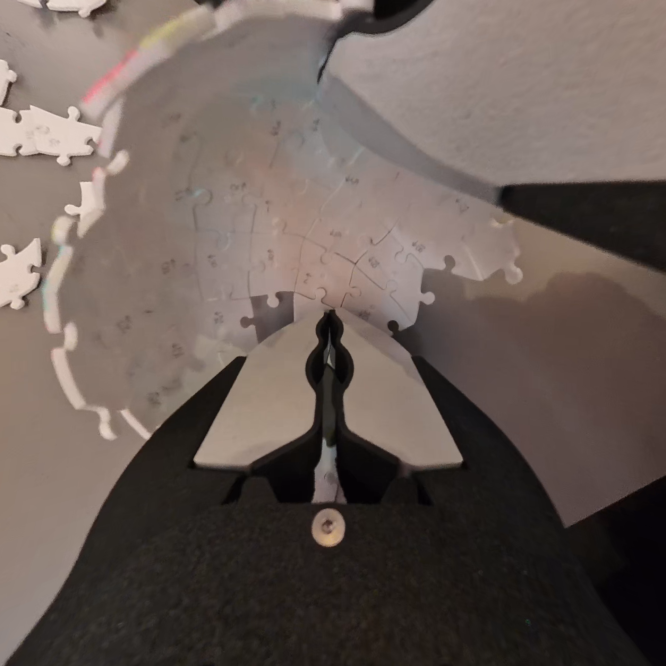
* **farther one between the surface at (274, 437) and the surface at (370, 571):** surface at (274, 437)
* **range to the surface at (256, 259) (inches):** 4.6
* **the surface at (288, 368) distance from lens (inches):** 3.6
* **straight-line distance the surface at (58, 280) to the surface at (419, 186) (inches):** 4.3
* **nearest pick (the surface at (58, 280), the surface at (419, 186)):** surface at (58, 280)
